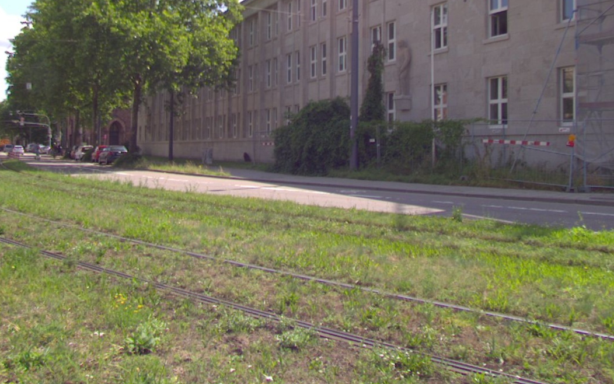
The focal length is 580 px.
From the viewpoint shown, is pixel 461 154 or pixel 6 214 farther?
pixel 461 154

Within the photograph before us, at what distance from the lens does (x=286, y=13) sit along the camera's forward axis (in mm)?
39284

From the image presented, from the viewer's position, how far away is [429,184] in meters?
20.1

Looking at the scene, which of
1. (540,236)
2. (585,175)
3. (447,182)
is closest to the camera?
(540,236)

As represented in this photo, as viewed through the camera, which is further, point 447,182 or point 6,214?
point 447,182

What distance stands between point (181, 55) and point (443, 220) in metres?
24.3

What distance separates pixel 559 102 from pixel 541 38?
2358 mm

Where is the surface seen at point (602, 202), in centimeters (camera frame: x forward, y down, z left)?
(1493, 20, -708)

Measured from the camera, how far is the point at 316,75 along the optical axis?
35.6 metres

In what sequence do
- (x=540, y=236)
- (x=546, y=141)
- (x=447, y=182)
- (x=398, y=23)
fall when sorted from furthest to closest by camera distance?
(x=398, y=23) → (x=546, y=141) → (x=447, y=182) → (x=540, y=236)

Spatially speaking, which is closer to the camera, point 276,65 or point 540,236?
point 540,236

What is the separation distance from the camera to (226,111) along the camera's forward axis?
159ft

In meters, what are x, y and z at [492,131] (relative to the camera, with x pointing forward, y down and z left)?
(23.33, -2.33, -7.14)

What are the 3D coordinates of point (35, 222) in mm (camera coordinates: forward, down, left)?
(9967, 542, 4788)

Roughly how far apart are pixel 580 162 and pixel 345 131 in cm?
830

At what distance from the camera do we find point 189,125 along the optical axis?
58673 millimetres

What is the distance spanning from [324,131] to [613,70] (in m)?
10.4

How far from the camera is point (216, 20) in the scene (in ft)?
126

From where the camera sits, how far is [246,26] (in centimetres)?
4499

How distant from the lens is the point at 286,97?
3939 cm

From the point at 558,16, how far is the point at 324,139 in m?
9.59

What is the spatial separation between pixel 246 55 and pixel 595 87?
31142 mm

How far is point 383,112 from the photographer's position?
79.9 feet
